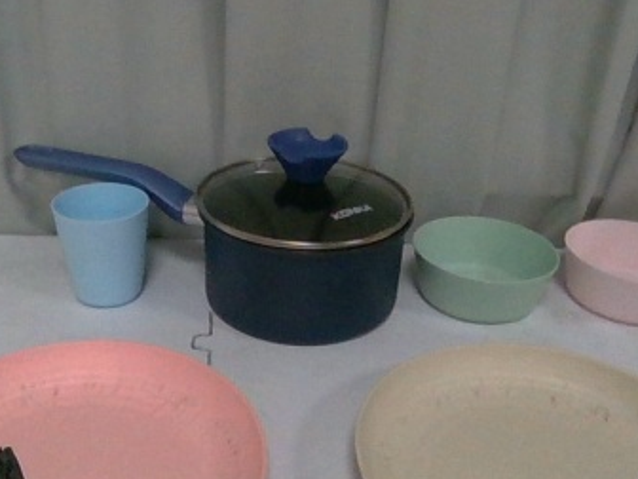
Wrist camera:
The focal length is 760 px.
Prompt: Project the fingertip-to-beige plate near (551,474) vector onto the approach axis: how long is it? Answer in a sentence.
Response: The forward offset of the beige plate near (551,474) from the gripper's fingertips along the gripper's pointing direction is 10.3 inches.

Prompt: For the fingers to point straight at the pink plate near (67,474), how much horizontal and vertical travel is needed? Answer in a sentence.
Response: Lining the jaws up with the pink plate near (67,474) requires a translation of 4.5 inches left and 9.7 inches down.

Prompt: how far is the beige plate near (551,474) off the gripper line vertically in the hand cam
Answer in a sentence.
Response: In the gripper's frame, the beige plate near (551,474) sits relative to its pointing line, up or down, at 9.8 inches down.

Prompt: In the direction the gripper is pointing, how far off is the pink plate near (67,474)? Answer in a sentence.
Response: Projected onto the approach axis, the distance from the fingertips to the pink plate near (67,474) comes to 10.3 inches.

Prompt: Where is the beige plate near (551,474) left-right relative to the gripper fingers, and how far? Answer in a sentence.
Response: In the left-right direction, the beige plate near (551,474) is displaced from the claw by 6.9 inches right.

